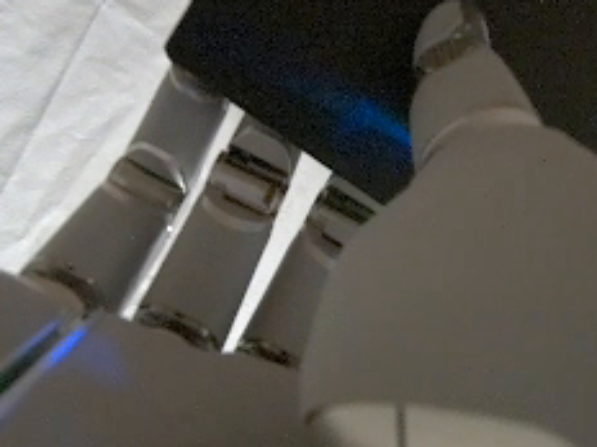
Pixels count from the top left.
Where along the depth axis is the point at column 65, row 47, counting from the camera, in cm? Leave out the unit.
53.6
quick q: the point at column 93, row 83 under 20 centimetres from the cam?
no
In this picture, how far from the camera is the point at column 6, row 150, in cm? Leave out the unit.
54.5
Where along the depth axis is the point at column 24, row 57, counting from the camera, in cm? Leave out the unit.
52.4
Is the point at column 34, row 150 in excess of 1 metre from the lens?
no
